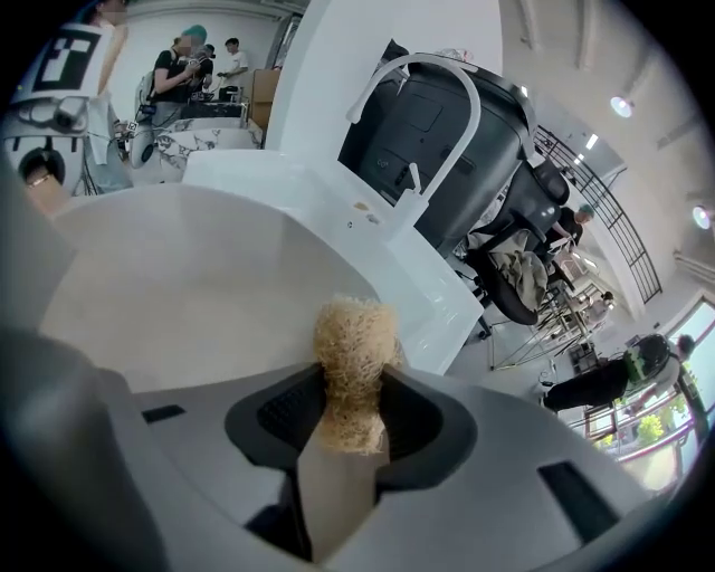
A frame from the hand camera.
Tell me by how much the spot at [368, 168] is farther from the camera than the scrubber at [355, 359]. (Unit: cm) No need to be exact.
~60 cm
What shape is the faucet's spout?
A curved arch
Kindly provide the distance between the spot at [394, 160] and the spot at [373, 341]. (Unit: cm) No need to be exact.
~74 cm
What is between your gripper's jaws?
A tan, fibrous loofah-like scrubber
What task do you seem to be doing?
You seem to be cleaning a white sink or basin.
